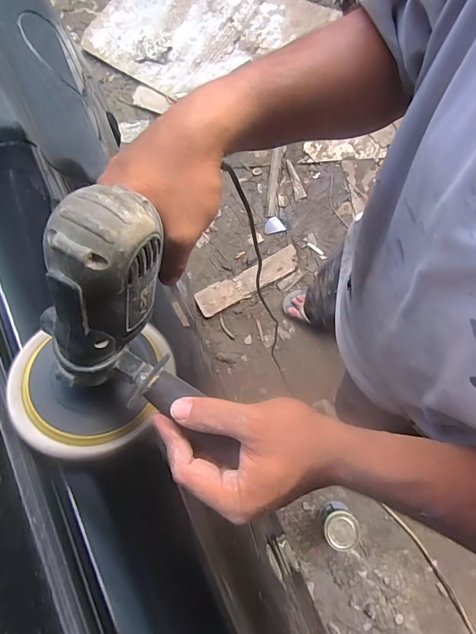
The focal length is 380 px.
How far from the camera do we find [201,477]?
0.28 metres

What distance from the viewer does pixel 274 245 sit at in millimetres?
1475

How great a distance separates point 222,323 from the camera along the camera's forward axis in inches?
55.96

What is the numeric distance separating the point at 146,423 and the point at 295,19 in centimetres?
193.3

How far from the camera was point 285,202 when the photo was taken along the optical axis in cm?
147.1

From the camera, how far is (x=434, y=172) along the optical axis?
0.24 meters

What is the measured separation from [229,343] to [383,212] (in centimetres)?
109.4

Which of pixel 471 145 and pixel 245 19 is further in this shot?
pixel 245 19

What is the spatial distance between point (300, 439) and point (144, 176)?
0.21 metres

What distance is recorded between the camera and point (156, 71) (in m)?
1.65

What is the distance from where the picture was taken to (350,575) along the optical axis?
1.31m

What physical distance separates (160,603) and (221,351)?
892 mm

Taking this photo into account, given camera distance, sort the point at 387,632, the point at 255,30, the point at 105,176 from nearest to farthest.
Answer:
1. the point at 105,176
2. the point at 387,632
3. the point at 255,30

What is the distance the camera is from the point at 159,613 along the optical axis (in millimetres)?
531

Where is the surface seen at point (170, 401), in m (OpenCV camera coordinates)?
(-0.050, 0.062, 0.294)

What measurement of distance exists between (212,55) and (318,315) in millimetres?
1481

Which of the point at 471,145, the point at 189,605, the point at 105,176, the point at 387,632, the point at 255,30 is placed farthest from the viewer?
the point at 255,30

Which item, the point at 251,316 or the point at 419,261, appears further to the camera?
the point at 251,316

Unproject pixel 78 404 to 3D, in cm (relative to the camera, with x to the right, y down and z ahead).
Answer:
(-14.1, 7.6, 35.1)

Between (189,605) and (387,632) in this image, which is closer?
(189,605)

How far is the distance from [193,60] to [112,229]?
1.89m

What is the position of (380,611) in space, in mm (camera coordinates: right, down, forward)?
(452, 915, 1273)

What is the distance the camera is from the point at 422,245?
278mm
